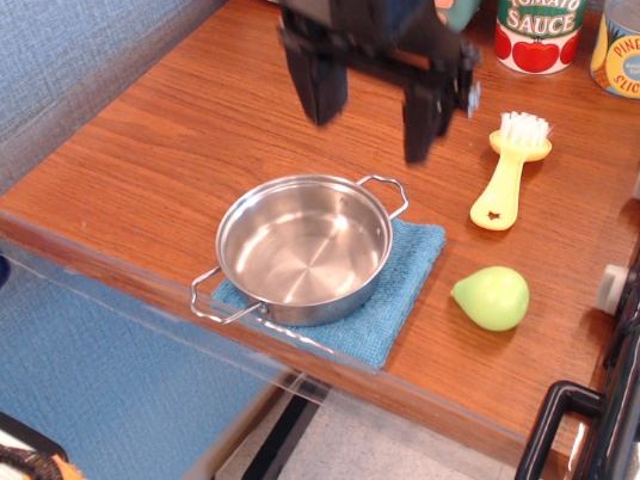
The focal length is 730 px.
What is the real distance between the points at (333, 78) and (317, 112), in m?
0.02
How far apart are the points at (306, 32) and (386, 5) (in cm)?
5.5
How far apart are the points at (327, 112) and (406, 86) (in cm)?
5.8
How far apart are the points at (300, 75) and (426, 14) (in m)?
0.07
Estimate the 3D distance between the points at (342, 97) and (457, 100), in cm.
8.1
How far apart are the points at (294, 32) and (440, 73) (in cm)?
7.4
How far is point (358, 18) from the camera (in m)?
0.29
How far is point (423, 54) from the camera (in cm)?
29.2
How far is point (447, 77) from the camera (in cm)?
30.0
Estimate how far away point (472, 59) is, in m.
0.29
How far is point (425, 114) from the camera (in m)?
0.31
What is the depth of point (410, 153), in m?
0.33
